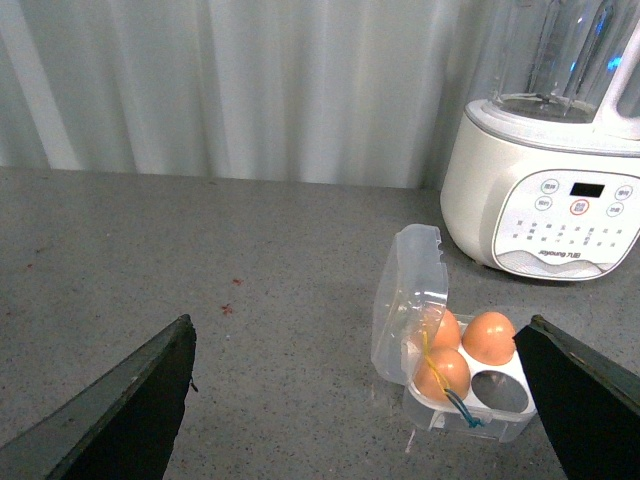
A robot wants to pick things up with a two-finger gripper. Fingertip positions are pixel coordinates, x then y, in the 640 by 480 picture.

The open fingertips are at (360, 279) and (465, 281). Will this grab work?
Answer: Yes

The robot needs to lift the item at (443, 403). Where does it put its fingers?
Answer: [[374, 257], [452, 280]]

